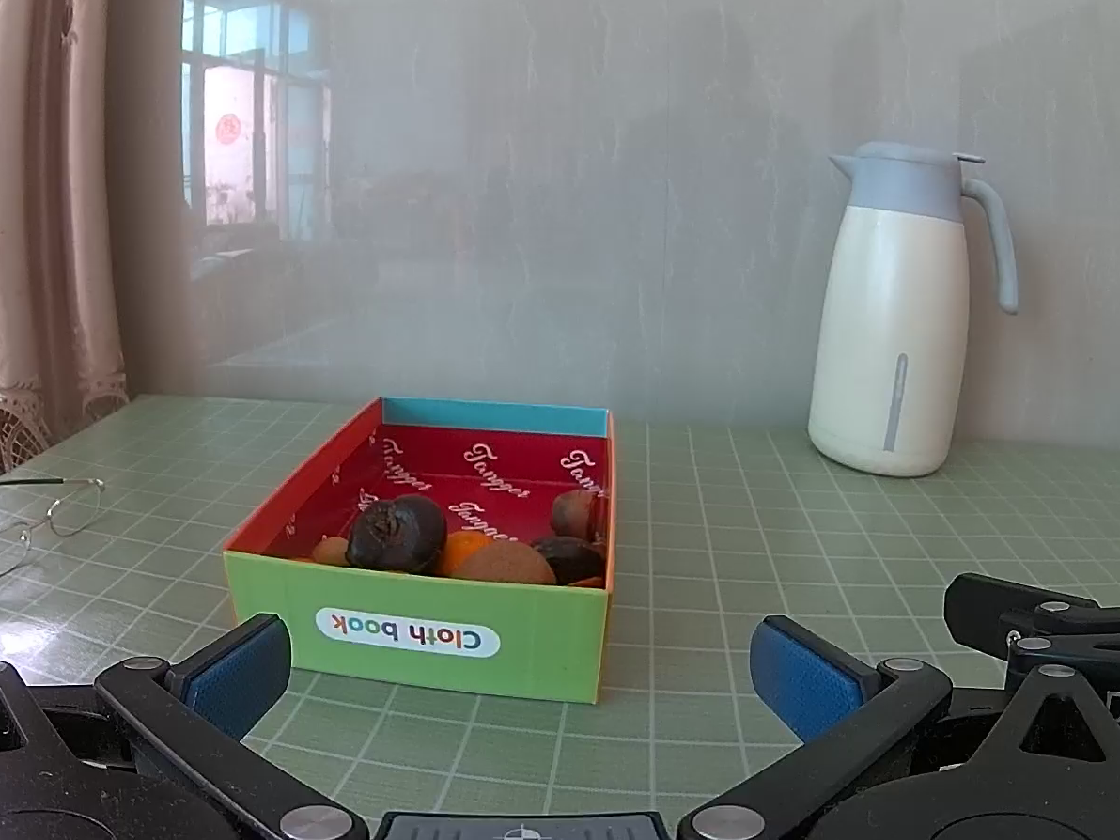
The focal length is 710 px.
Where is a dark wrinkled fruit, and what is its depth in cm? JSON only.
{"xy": [400, 534], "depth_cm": 33.1}
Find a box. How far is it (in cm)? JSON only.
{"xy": [494, 466], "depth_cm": 50.6}
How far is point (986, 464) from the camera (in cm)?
54.3
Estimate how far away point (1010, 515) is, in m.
0.45
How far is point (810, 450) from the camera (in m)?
0.58
